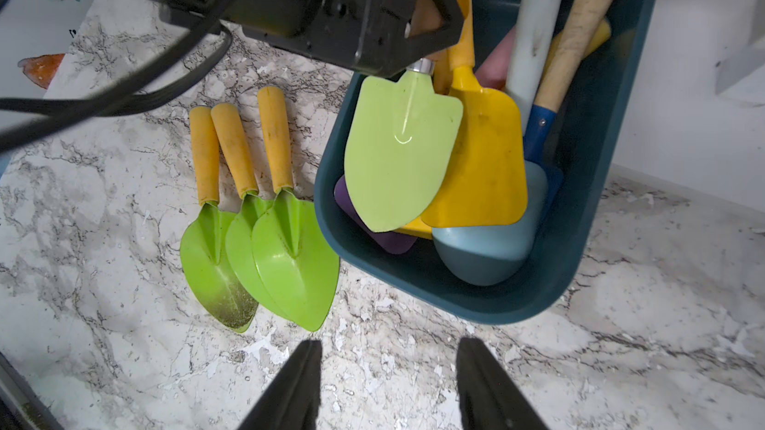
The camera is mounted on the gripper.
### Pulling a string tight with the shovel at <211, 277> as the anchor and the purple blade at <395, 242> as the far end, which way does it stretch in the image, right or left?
Right.

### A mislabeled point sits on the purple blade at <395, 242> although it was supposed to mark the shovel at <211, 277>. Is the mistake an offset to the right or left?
Right.

